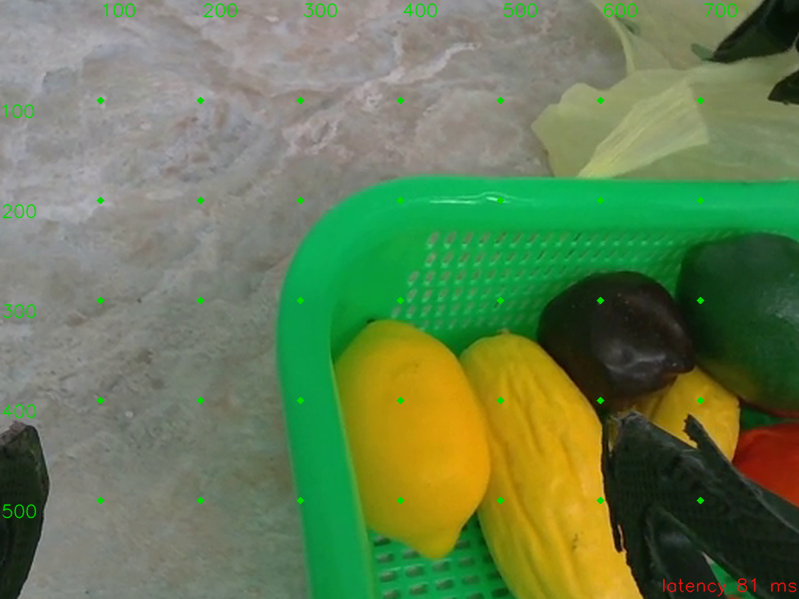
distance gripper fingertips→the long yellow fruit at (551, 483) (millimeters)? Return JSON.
{"value_mm": 160}
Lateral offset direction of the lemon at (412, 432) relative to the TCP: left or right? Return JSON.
{"value": "right"}
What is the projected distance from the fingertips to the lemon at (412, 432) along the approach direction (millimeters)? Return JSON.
{"value_mm": 86}
